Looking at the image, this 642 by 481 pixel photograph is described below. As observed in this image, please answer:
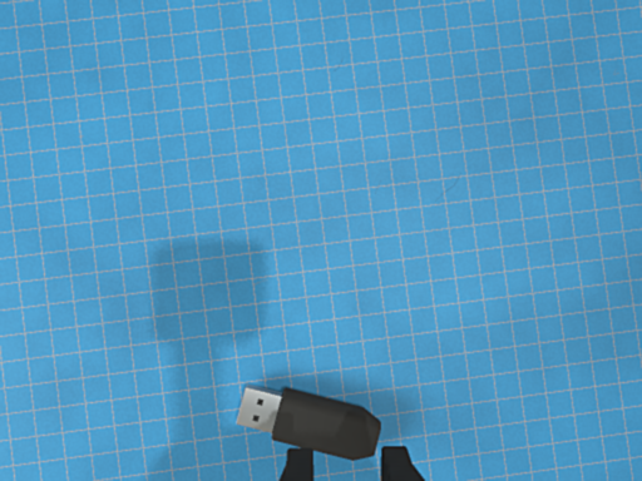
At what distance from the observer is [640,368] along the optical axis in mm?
168

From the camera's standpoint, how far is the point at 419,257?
16.7 centimetres

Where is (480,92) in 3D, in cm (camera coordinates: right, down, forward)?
(5.4, -5.1, 16.9)

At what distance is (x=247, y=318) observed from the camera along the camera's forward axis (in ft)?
0.54

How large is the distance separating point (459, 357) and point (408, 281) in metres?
0.03

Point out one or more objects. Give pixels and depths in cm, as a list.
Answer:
- plug (311, 421): 15.5 cm

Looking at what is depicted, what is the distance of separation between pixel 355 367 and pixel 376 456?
1.19 inches

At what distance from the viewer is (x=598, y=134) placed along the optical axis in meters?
0.17

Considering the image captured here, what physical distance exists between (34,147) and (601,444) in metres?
0.21

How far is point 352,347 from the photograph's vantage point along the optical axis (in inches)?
6.51

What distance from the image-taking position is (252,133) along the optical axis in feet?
0.55

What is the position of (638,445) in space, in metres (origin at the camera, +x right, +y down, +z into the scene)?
(0.107, 0.069, 0.167)

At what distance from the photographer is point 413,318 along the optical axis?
166 millimetres

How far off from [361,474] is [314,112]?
0.12 metres

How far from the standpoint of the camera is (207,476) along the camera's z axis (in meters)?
0.16
